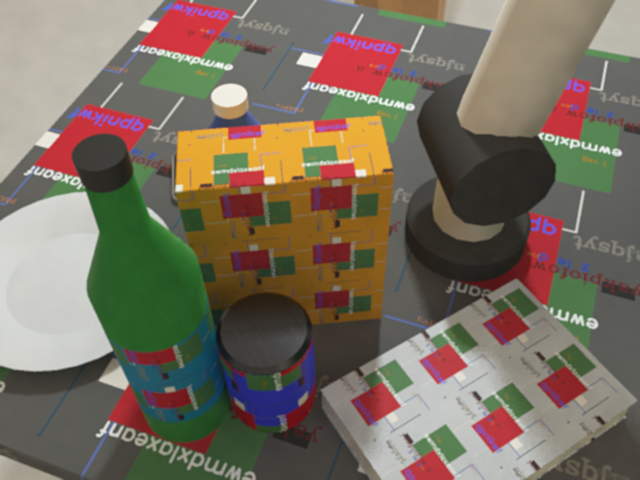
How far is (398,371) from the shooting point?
601mm

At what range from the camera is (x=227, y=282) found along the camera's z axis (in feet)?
1.979

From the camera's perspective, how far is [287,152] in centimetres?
53.7

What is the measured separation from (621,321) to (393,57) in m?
0.454

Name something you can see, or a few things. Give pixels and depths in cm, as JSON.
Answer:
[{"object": "can", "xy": [268, 360], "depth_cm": 52.0}, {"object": "box", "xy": [290, 213], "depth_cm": 54.3}]

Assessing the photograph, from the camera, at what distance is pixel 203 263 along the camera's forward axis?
580 millimetres

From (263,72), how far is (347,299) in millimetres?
397

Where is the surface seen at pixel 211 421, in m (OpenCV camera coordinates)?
(-0.091, 0.151, 0.588)

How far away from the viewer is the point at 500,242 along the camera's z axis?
26.91 inches

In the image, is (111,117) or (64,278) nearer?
(64,278)

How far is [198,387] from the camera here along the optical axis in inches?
21.23

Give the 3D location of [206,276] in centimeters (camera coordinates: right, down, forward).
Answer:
(-9.6, 3.1, 59.4)

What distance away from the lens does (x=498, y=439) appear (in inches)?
22.08

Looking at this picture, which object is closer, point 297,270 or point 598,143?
point 297,270

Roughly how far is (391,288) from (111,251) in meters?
0.332

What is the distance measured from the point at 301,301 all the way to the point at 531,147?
23.8cm

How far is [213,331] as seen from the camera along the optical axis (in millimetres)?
532
